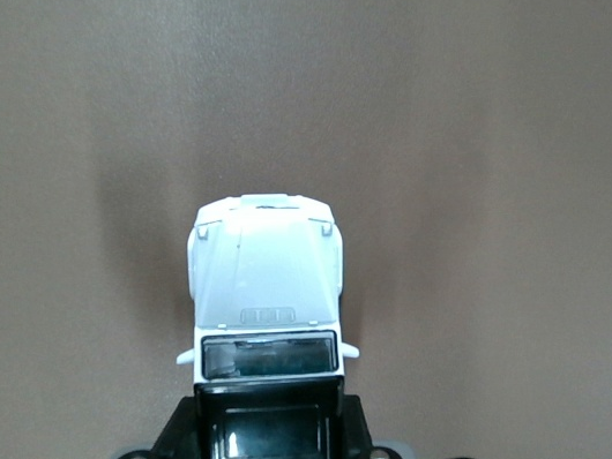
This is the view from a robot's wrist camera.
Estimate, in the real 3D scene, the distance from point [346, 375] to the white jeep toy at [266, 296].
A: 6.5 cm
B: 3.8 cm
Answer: A: 6.5 cm
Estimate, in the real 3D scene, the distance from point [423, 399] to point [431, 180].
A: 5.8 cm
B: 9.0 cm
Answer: B: 9.0 cm
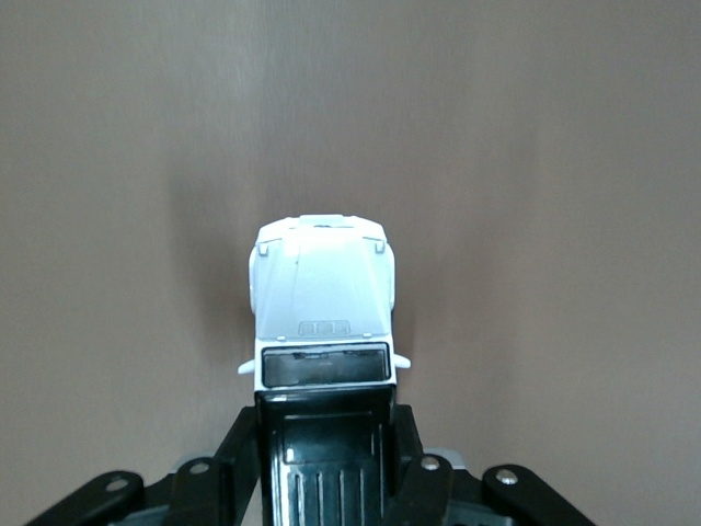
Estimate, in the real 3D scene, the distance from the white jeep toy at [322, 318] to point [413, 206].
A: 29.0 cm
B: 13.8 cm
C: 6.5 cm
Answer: C: 6.5 cm
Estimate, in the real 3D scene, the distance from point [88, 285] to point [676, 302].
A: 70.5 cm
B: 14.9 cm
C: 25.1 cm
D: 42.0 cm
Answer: C: 25.1 cm
